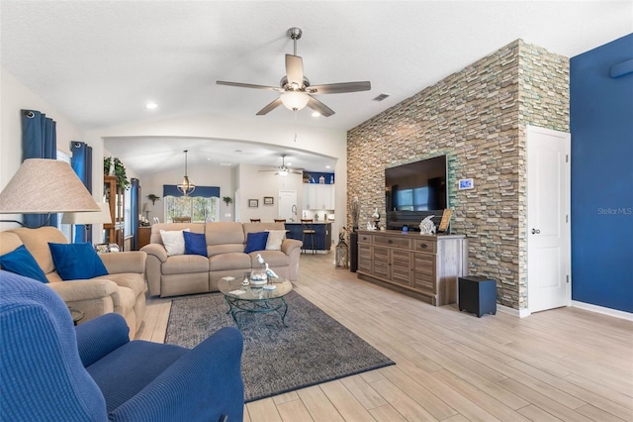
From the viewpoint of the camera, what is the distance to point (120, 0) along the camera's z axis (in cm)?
231

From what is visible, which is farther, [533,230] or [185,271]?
[185,271]

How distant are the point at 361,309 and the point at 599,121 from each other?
3.58m

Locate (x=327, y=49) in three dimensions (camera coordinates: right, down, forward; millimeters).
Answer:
(130, -1846, 3424)

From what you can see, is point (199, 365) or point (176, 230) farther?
point (176, 230)

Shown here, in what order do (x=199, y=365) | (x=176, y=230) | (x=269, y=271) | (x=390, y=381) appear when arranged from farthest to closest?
(x=176, y=230), (x=269, y=271), (x=390, y=381), (x=199, y=365)

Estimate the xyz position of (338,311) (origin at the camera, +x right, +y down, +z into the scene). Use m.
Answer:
(0.27, 1.20, 3.59)

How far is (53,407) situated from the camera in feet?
1.88

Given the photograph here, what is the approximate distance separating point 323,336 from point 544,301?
2751 mm

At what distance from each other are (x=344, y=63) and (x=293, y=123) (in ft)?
8.93

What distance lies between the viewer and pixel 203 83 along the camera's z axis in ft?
13.9

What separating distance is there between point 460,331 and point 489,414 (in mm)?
1292

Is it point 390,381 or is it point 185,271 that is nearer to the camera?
point 390,381

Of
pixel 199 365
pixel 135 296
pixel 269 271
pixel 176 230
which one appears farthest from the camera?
pixel 176 230

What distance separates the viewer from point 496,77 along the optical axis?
3631mm

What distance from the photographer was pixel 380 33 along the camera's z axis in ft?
10.4

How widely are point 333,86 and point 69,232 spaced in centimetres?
451

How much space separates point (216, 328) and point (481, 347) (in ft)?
8.18

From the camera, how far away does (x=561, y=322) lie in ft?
10.5

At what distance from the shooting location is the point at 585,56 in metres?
3.67

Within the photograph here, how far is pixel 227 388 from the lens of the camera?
4.21 ft

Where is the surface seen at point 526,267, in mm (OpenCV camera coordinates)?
(2417, 654, 3449)

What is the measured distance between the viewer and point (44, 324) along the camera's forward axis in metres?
0.55
